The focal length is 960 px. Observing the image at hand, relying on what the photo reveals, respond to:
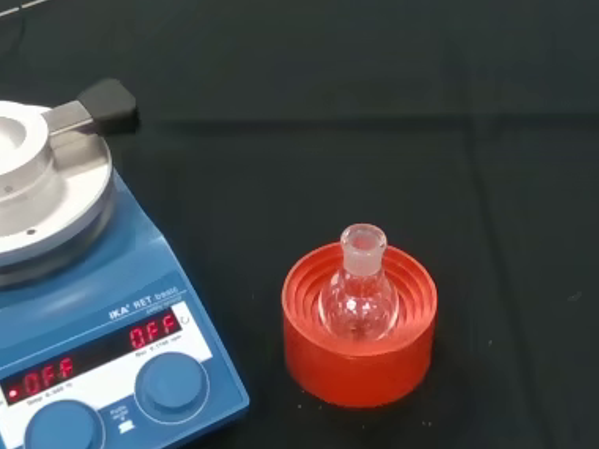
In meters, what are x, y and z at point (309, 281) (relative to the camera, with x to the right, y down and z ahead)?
(0.006, 0.036, 0.604)

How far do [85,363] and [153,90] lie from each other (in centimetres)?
32.7

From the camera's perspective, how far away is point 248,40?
878mm

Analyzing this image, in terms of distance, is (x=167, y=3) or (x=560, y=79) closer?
(x=560, y=79)

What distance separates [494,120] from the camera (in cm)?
78.8

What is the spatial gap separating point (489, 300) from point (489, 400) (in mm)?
82

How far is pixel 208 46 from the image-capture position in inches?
34.23

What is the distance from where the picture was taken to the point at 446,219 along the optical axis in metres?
0.702

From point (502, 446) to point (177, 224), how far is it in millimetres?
280

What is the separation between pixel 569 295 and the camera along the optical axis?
2.126ft

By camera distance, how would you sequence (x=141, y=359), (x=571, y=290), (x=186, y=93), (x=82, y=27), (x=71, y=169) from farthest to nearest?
(x=82, y=27), (x=186, y=93), (x=571, y=290), (x=71, y=169), (x=141, y=359)

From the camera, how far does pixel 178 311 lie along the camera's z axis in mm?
577

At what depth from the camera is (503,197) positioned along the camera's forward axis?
720mm

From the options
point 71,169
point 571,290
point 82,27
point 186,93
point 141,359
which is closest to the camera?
point 141,359

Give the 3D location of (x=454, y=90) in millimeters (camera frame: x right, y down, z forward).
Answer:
(134, -116, 819)

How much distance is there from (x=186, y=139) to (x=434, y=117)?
0.670 feet

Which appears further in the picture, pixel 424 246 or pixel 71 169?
pixel 424 246

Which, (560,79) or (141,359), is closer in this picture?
(141,359)

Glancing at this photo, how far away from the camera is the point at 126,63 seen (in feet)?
2.788

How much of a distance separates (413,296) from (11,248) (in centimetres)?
23.9

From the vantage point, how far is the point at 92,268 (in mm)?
589

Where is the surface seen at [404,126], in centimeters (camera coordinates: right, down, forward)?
(8.6, -8.0, 78.2)

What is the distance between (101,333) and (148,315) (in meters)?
0.028
